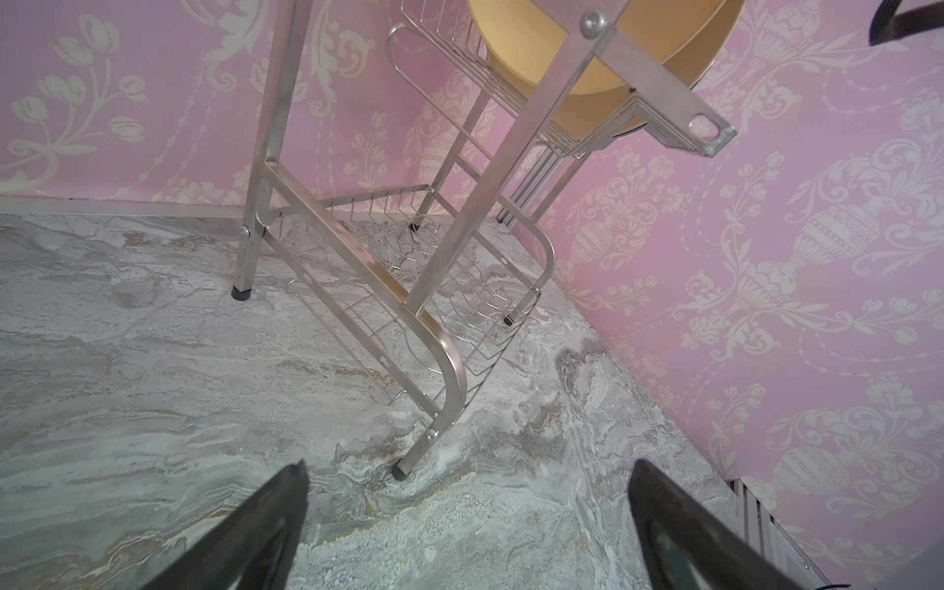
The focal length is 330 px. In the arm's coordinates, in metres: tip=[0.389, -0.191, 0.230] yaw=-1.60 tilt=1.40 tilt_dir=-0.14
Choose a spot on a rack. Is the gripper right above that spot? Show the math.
Rack: at (424, 308)
Where the gripper would land: below the picture
Gap right in the picture ≈ 0.005 m
Gap up in the picture ≈ 0.132 m
Picture right, in the arm's axes = (cos(yaw), sin(yaw)) = (cos(-1.60), sin(-1.60)) = (-0.029, -1.000)
Picture up, in the arm's axes = (-sin(yaw), cos(yaw)) = (1.000, -0.029)
Move = gap right * picture right + gap up * picture up = 0.005 * (-0.029, -1.000) + 0.132 * (1.000, -0.029) = (0.132, -0.009) m
Goal = tip + move = (0.389, -0.191) + (0.132, -0.009) = (0.521, -0.200) m
Distance to move = sqrt(0.132^2 + (-0.009)^2) = 0.132 m
Lined up (within 0.02 m)? 0.132 >= 0.02, so no
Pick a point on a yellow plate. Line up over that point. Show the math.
Yellow plate: at (522, 35)
Where the gripper would land: below the picture
Gap right in the picture ≈ -0.003 m
Gap up in the picture ≈ 0.283 m
Picture right, in the arm's axes = (cos(yaw), sin(yaw)) = (cos(-1.60), sin(-1.60)) = (-0.029, -1.000)
Picture up, in the arm's axes = (-sin(yaw), cos(yaw)) = (1.000, -0.029)
Move = gap right * picture right + gap up * picture up = -0.003 * (-0.029, -1.000) + 0.283 * (1.000, -0.029) = (0.283, -0.005) m
Goal = tip + move = (0.389, -0.191) + (0.283, -0.005) = (0.672, -0.196) m
Distance to move = sqrt(0.283^2 + (-0.005)^2) = 0.283 m
Lined up before moving (within 0.02 m)? 0.283 >= 0.02, so no
